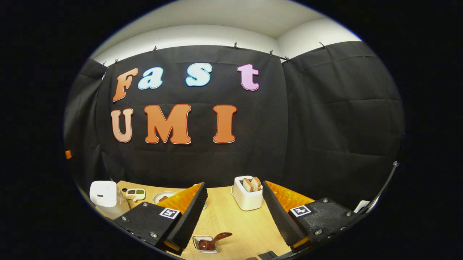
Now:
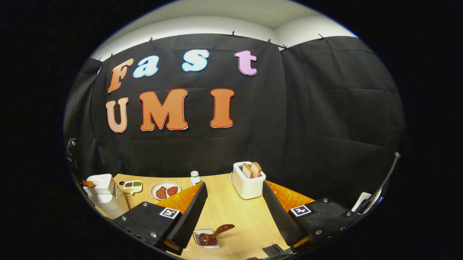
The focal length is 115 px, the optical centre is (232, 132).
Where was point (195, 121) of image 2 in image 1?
[198, 136]
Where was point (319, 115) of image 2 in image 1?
[320, 129]
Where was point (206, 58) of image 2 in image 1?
[209, 73]
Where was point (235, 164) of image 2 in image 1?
[236, 178]
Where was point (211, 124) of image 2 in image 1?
[214, 139]
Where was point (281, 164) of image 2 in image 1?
[282, 177]
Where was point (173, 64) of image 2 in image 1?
[177, 77]
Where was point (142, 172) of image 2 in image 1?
[145, 181]
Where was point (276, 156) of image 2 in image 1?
[277, 169]
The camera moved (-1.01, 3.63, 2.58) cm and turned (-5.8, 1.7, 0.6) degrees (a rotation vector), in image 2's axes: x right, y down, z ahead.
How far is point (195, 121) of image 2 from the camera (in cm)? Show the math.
Same point in image 1: (198, 136)
Lens distortion: small
Corrected for the turn = (198, 136) rotated by (5.8, -1.7, -0.6) degrees = (194, 125)
Disparity in y = 125 - 121 = 4 px, too small to triangulate
Depth by eye: about 73.1 cm
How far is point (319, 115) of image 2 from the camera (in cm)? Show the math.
Same point in image 1: (320, 129)
Lens distortion: too large to triangulate
Depth by eye: about 56.5 cm
